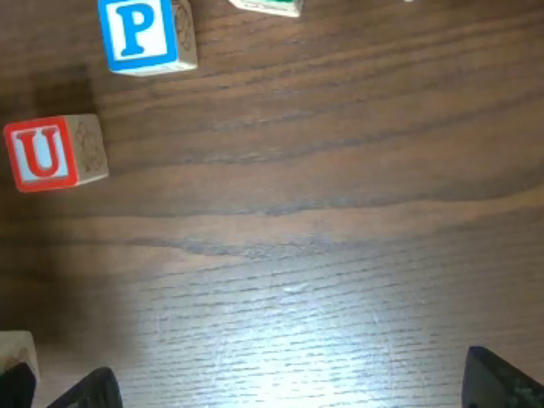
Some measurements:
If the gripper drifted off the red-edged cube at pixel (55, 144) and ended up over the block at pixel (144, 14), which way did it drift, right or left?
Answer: right
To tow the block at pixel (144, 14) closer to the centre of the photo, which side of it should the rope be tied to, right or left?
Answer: right
